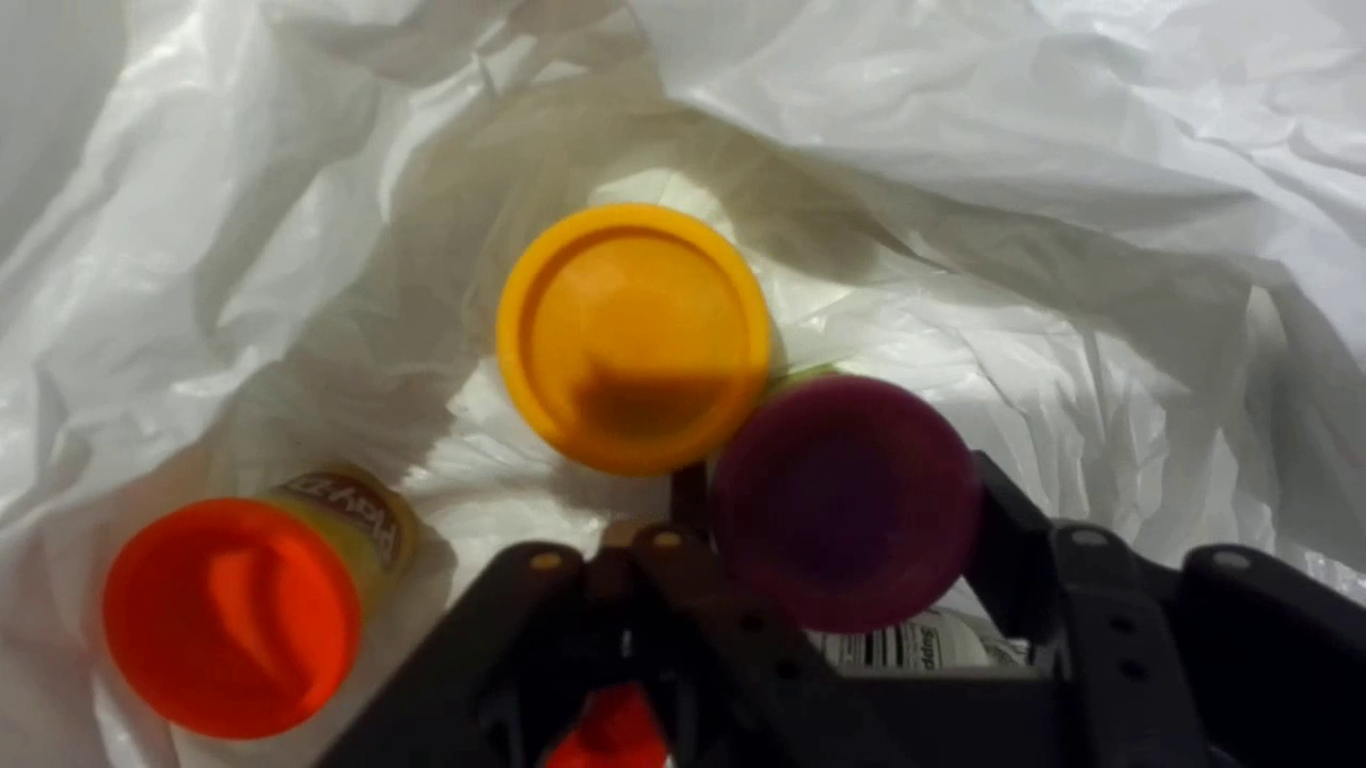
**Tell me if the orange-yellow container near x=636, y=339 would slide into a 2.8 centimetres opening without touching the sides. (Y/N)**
N

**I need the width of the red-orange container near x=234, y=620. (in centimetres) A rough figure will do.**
Approx. 5 centimetres

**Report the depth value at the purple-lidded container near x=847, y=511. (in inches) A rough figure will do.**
Approx. 6 inches

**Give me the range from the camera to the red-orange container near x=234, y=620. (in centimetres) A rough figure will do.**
Approx. 16 centimetres

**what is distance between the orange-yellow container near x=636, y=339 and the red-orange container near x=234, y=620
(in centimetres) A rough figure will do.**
Approx. 11 centimetres

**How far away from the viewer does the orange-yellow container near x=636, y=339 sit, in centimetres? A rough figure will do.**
Approx. 15 centimetres

